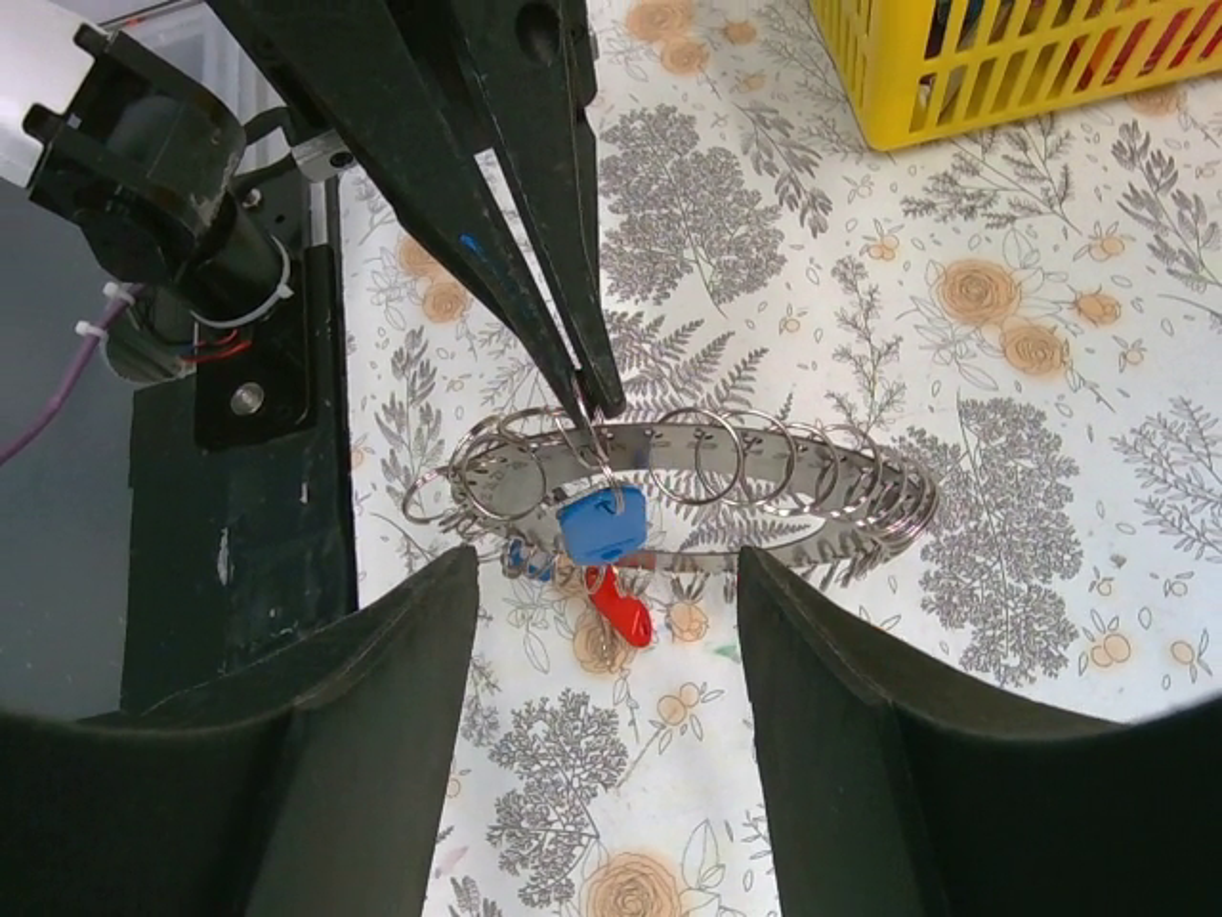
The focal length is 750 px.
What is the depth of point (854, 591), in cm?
33.0
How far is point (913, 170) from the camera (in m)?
0.410
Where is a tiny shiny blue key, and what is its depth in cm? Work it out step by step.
Position in the image: (600, 535)
Edges: (564, 537), (646, 515)
Apparent size = sqrt((646 - 564)^2 + (537 - 515)^2) = 85 px
Actual size ≈ 2.1 cm
Distance from the camera = focal length * actual size / apparent size = 750 * 2.1 / 85 = 18.5 cm
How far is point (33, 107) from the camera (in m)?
0.303
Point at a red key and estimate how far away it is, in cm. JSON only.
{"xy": [625, 612], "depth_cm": 33.0}
